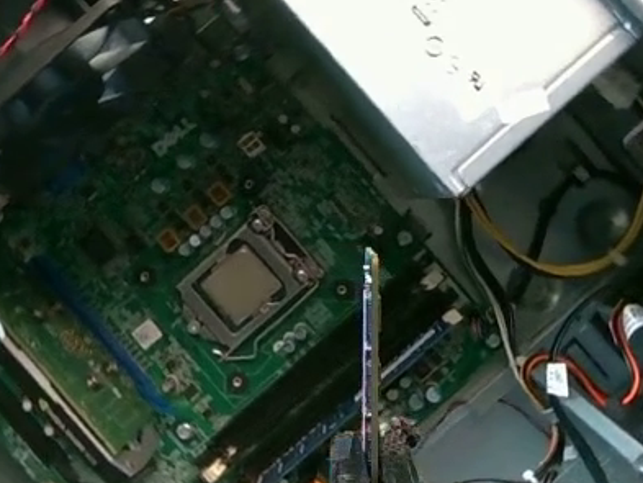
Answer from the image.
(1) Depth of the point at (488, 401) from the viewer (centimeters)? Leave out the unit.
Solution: 35.5
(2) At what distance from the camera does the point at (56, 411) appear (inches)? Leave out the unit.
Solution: 11.1
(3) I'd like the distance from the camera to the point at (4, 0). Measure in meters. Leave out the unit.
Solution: 0.197
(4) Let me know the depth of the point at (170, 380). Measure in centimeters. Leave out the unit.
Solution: 34.8
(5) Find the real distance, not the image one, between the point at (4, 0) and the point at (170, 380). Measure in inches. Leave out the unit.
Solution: 8.3
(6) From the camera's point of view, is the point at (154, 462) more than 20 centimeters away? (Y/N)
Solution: Y
